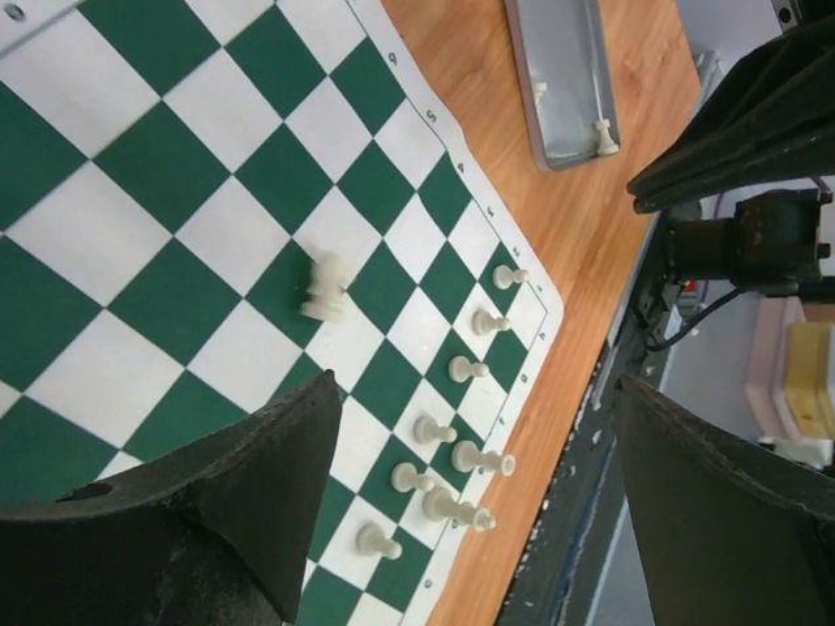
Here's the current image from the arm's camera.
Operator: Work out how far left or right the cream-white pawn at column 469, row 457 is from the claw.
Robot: Left by 0.6 cm
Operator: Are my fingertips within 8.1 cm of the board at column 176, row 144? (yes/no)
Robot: No
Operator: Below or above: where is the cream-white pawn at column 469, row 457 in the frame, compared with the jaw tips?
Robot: Below
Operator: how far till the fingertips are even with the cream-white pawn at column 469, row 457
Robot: Approximately 7.0 cm
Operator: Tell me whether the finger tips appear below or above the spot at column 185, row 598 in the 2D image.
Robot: Above
